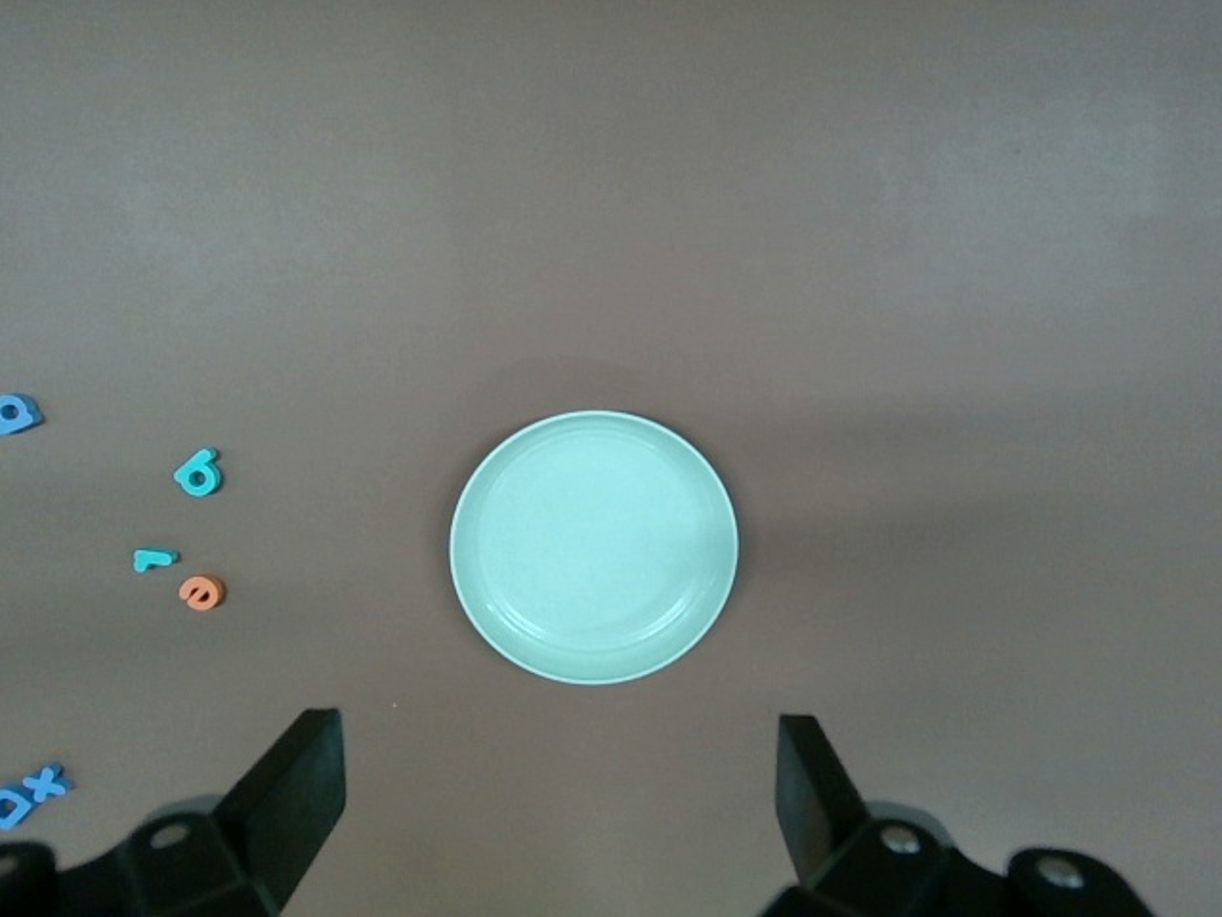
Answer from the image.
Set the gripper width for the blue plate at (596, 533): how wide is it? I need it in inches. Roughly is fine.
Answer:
Width-wise, the blue plate at (596, 533) comes in at 8 in.
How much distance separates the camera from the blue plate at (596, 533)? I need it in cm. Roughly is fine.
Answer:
Along the camera's viewing axis, the blue plate at (596, 533) is 53 cm out.
